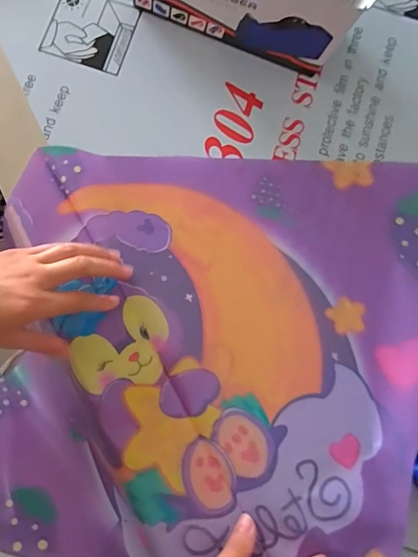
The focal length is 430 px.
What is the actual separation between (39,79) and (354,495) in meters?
0.501

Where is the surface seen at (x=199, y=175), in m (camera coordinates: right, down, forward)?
(-0.014, -0.108, 0.438)

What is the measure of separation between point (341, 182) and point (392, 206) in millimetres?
54

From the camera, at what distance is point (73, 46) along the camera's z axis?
1.404 feet

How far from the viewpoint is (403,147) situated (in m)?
0.490

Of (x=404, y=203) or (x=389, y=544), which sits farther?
(x=404, y=203)

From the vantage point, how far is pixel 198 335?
420mm

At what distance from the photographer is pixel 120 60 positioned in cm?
44.0

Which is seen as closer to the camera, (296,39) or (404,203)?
(296,39)

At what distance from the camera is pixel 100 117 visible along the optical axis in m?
0.474

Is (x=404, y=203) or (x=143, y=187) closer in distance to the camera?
(x=143, y=187)

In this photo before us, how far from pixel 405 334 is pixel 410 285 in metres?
0.048

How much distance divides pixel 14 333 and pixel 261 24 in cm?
36.9

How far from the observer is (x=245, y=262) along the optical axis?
44.1 cm

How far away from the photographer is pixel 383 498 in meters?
0.429

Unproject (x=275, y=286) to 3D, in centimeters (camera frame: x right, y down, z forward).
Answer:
(5.7, 0.4, 44.4)

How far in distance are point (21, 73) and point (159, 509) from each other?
44.5 cm

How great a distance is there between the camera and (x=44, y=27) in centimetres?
42.3

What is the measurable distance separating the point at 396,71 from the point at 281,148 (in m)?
0.159

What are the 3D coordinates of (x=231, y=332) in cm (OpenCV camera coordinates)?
(1.5, 4.9, 43.3)

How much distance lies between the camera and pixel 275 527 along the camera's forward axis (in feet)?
1.369
